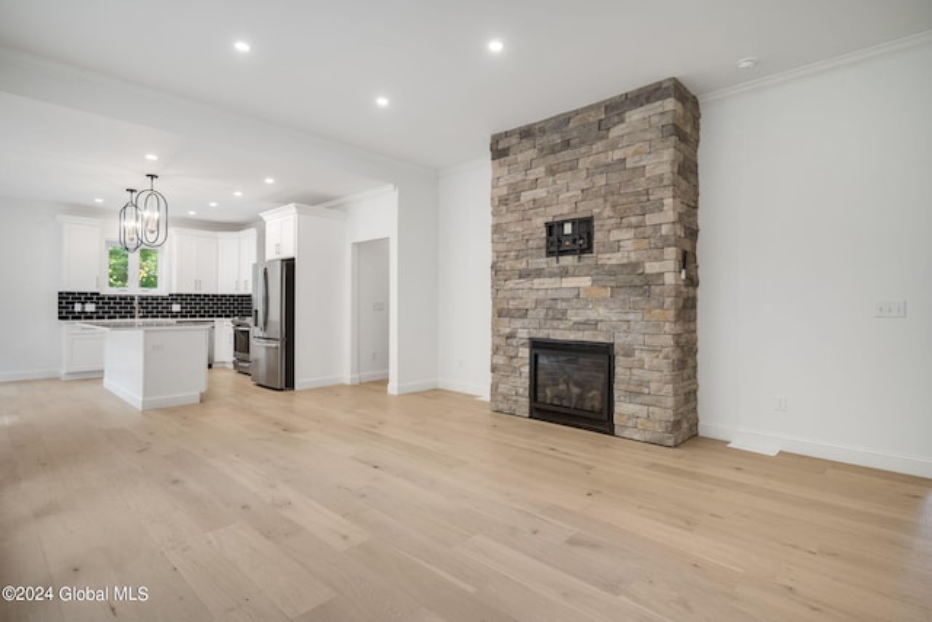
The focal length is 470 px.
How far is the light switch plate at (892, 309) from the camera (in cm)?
327.1
